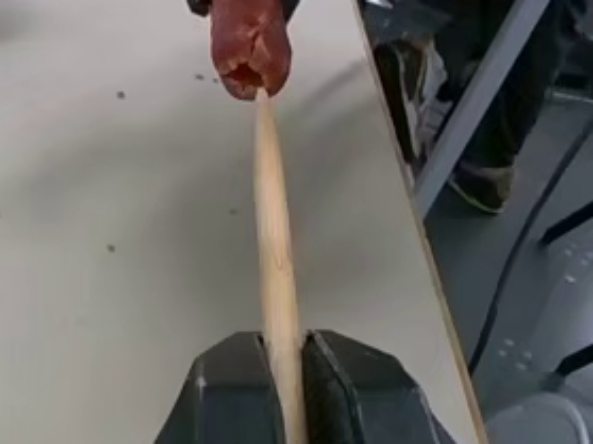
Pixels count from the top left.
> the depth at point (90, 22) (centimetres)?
35.8
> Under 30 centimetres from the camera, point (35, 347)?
yes
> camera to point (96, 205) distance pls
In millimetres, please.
257
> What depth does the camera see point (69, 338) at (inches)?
8.1
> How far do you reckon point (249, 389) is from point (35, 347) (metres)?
0.139
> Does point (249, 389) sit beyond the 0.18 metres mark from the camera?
no
